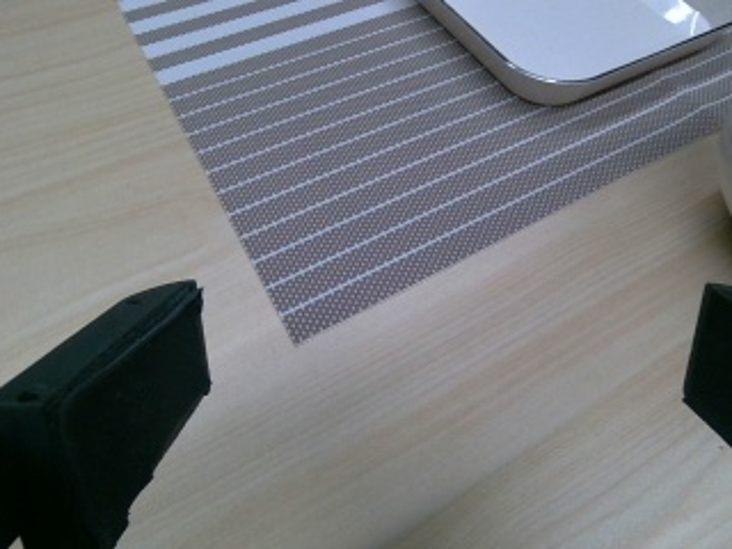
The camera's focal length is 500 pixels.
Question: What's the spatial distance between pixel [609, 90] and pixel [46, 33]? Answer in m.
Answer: 0.289 meters

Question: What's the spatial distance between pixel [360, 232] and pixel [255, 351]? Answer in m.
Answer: 0.061 meters

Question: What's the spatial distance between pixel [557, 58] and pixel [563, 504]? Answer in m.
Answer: 0.212 meters

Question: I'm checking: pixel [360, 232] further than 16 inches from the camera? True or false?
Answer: false

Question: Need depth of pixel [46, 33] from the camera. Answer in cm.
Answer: 26.7 centimeters

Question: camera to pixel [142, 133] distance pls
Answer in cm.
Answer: 22.8 centimeters

